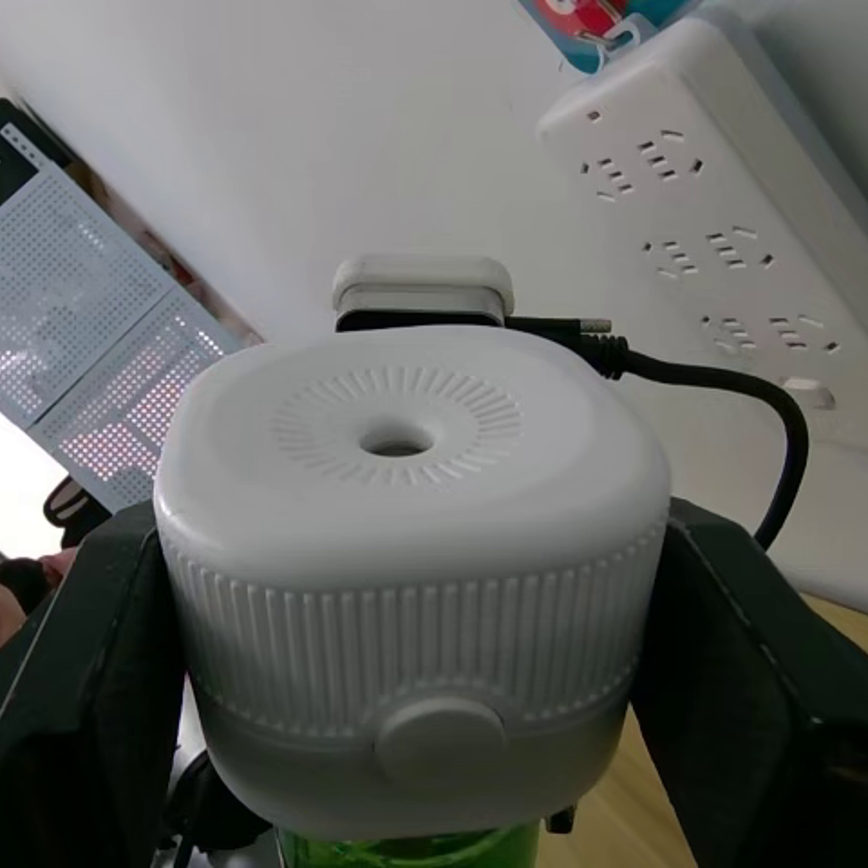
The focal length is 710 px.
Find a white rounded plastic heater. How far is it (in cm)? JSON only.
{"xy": [415, 516], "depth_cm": 6.8}
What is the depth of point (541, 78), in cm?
25.2
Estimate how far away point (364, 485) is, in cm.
7.3
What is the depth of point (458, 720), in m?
0.070
